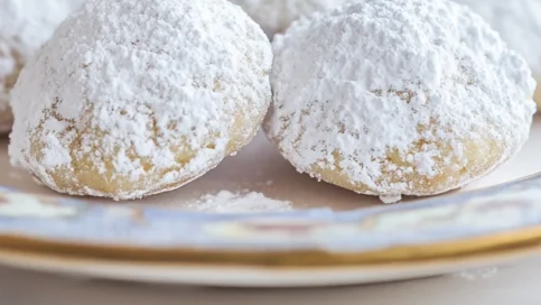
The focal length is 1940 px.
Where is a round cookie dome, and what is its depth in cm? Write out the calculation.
Pixel: (140, 92)
Edge pixels: (9, 151), (266, 37)
Size in pixels = √((266 - 9)² + (151 - 37)²) = 281 px
True size ≈ 4.1 cm
Distance from the camera = focal length × true size / size in pixels = 1940 × 4.1 / 281 = 28.3 cm
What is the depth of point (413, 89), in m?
0.283
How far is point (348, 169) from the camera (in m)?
0.280
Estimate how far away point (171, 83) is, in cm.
28.1
